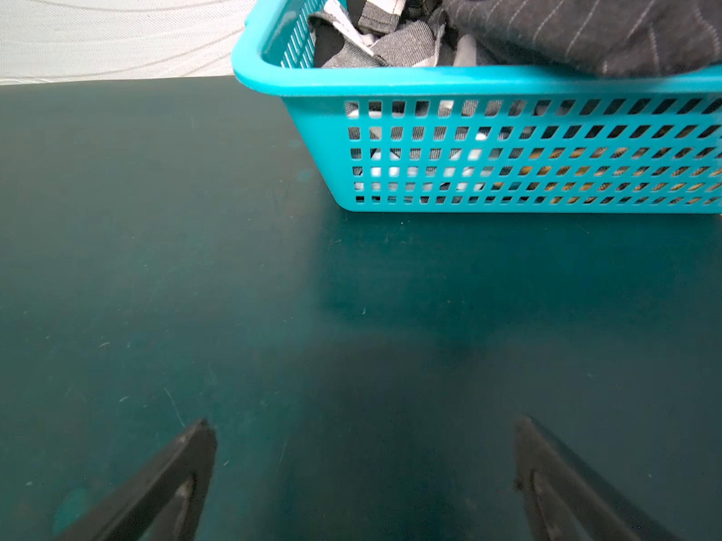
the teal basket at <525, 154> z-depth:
16.8 cm
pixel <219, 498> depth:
13.4 cm
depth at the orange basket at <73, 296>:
Not in view
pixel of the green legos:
Green legos not found
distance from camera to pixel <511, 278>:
19.7 cm
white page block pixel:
Not in the image
